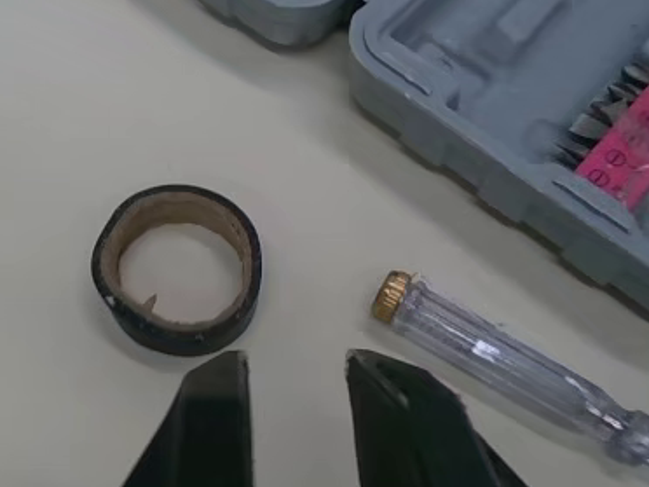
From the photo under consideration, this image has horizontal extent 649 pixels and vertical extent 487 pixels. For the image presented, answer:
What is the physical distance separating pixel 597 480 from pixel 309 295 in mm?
78

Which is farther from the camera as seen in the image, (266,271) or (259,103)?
(259,103)

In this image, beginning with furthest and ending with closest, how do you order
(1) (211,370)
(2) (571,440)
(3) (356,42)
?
(3) (356,42), (2) (571,440), (1) (211,370)

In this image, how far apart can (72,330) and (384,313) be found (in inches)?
3.02

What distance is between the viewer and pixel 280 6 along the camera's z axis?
18.7 cm

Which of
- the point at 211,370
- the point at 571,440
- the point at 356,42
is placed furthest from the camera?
the point at 356,42

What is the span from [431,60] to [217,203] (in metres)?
0.069

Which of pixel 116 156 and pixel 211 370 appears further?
pixel 116 156

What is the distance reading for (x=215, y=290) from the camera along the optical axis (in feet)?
0.561

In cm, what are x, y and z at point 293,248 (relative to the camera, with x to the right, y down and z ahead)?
(-0.8, 0.2, 17.8)

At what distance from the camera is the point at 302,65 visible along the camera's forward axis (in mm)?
205

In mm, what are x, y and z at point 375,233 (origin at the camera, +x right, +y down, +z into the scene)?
(13, -2, 182)

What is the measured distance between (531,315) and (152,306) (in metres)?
0.093

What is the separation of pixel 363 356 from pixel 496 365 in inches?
3.26

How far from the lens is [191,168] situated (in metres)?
0.186

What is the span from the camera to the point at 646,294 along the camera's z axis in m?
0.172

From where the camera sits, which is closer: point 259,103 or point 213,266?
point 213,266

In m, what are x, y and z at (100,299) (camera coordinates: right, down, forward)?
(-0.056, 0.014, 0.167)

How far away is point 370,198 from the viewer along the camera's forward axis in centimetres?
18.7

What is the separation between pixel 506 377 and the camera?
167 mm

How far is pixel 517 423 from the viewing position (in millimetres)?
162

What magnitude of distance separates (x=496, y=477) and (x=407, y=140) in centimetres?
13.7

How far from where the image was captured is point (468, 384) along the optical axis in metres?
0.166
